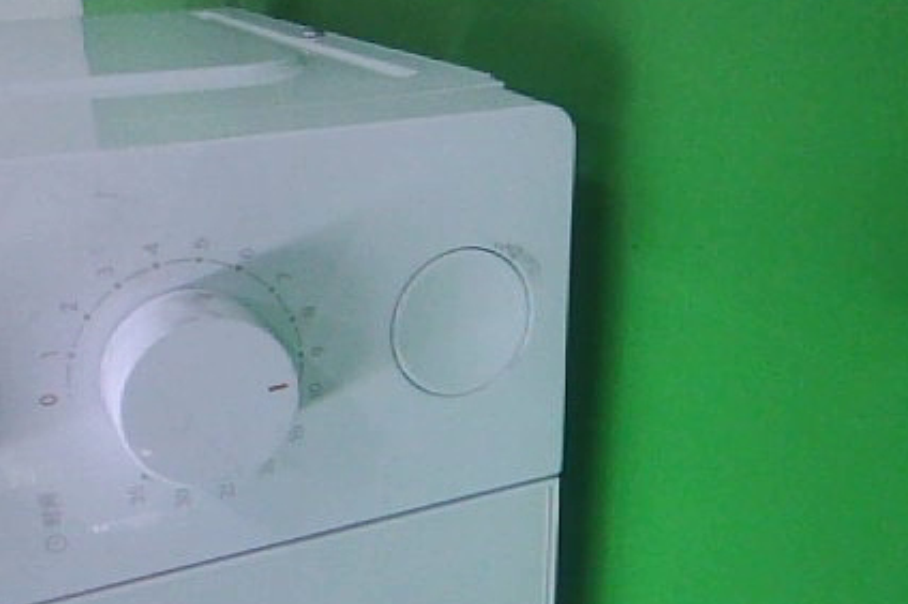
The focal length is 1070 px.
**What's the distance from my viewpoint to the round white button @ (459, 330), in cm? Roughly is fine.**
23 cm

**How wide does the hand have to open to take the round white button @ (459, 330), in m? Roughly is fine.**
0.03 m

